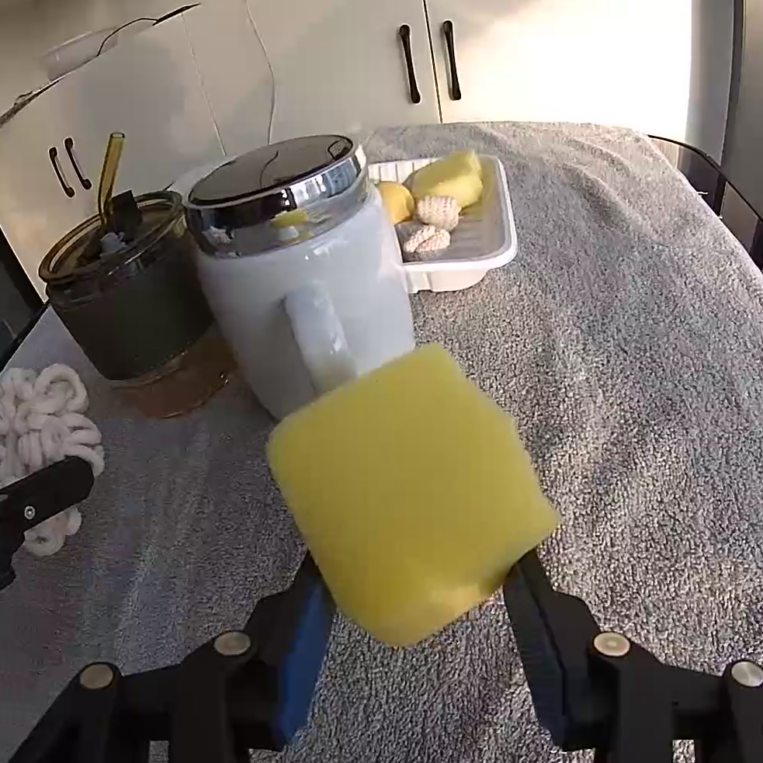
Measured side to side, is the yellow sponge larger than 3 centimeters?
Yes
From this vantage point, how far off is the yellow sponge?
10.9 centimeters
